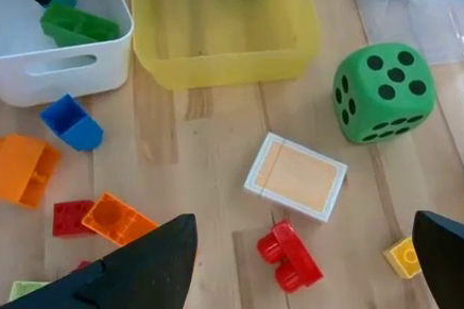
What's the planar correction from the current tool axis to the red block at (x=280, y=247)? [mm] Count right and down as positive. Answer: [-11, 122]
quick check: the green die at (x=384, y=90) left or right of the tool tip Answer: right
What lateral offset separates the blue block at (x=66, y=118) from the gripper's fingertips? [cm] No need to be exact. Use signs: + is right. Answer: -21
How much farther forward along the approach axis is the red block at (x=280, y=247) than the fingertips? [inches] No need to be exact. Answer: 7
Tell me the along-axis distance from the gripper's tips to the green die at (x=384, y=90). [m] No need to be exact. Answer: 0.23
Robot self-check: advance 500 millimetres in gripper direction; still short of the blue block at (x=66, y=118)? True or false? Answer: false
